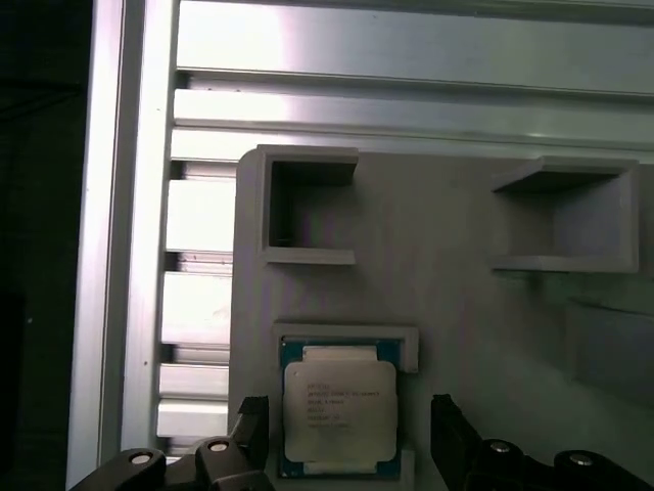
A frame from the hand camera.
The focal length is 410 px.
Tell me how far into the scene the cpu at (337, 413) sits, measured from the camera. Tell me briefly.
The camera is 15.3 cm from the cpu at (337, 413).

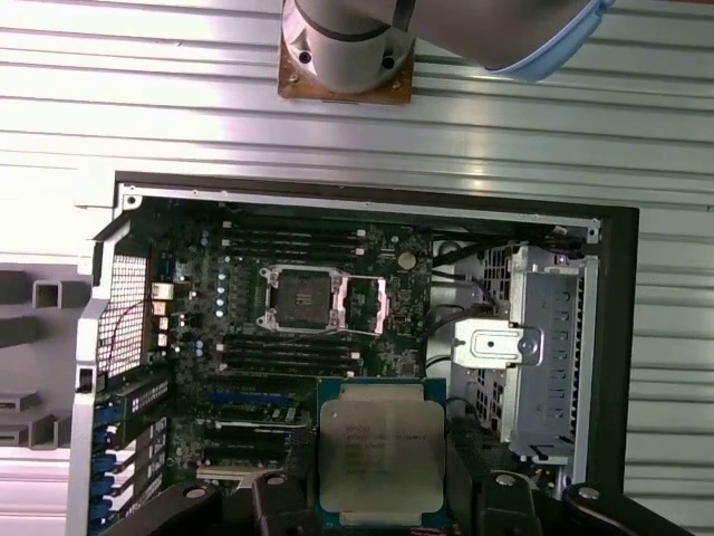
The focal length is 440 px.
Tell me how far into the scene point (549, 386) sits, measured from the camera. Tell me briefly.
The camera is 43.2 cm from point (549, 386).

